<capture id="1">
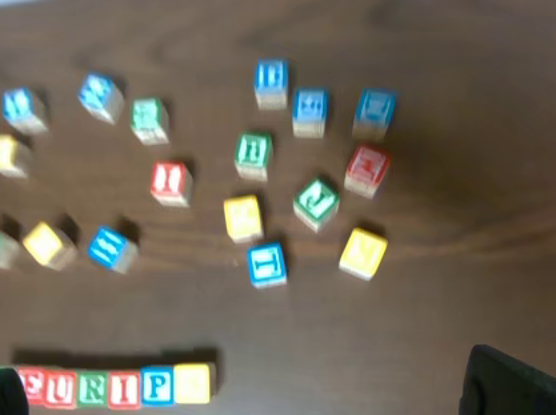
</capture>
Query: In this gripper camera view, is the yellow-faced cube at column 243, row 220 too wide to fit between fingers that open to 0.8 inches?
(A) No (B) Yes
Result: B
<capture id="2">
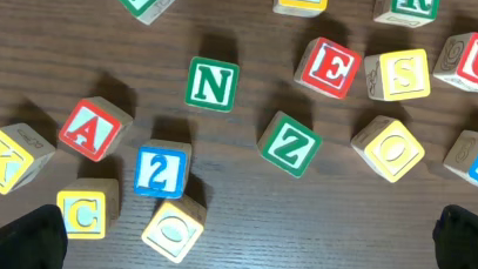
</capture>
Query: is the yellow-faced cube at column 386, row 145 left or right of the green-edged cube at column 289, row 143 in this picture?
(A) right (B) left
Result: A
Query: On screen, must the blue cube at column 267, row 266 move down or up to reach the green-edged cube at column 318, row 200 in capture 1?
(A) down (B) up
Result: B
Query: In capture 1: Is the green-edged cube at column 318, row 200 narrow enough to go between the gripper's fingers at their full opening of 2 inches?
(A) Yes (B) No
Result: A
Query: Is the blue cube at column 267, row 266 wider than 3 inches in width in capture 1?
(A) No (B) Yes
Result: A
